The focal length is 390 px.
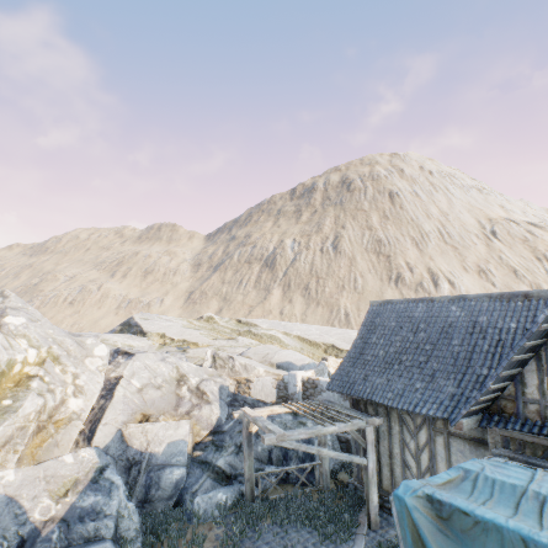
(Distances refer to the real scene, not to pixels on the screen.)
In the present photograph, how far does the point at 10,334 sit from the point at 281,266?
6542cm

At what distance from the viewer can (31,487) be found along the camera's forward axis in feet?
34.4

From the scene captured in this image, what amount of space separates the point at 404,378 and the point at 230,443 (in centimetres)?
721

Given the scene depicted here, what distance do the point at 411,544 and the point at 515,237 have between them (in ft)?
270

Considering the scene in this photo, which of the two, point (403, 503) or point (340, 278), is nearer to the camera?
point (403, 503)

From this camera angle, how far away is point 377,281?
68432 mm

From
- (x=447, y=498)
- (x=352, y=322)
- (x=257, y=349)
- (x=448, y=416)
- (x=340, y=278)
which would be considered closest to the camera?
(x=447, y=498)

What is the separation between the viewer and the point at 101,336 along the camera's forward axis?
2495cm

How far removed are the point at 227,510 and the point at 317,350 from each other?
61.4 ft

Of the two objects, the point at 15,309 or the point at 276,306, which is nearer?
the point at 15,309

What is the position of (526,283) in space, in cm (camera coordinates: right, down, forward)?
(4033, 176, 6352)

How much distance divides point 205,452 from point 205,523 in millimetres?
3308

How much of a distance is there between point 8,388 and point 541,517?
14.9m

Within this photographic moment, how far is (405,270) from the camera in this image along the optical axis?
225 feet

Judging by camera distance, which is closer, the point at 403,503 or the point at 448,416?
the point at 403,503

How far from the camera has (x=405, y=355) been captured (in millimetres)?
12394

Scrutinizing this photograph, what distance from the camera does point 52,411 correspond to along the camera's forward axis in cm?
1334

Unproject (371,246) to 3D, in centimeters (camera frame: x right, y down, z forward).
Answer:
(1872, -500, 7628)

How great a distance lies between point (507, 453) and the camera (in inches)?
318

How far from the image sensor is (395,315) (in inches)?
546

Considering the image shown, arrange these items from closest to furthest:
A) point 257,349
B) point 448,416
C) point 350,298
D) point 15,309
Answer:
point 448,416 → point 15,309 → point 257,349 → point 350,298

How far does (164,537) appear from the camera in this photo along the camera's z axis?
35.0 feet

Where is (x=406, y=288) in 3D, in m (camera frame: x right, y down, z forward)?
(21.78, 2.61, 64.84)
